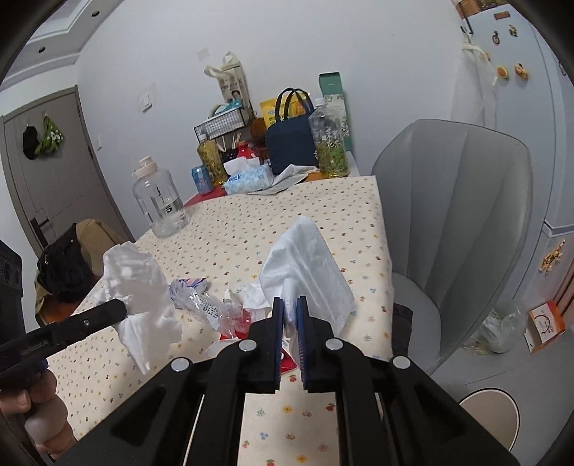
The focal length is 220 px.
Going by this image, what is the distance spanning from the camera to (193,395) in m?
0.061

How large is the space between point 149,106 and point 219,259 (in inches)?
50.39

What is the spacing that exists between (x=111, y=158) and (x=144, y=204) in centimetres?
137.0

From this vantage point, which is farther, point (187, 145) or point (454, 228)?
point (187, 145)

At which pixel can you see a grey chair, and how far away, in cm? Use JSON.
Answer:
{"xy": [456, 201], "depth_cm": 40.0}

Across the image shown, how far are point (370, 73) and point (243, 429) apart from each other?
114.0 cm

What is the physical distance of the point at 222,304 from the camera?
0.668 feet

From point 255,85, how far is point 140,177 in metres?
0.714

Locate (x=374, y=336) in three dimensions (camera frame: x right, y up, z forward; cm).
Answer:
(8.9, -9.2, 19.9)

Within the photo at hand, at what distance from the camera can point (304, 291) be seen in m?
0.142

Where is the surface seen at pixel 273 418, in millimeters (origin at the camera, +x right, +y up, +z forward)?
(-13, -153, 151)

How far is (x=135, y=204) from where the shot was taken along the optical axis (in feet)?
4.742

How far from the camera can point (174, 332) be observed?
0.170m

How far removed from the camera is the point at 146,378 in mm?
199

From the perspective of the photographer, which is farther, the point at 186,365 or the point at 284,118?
the point at 284,118

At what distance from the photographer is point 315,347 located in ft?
0.263

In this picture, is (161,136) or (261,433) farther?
(161,136)

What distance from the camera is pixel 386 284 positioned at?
26.0cm
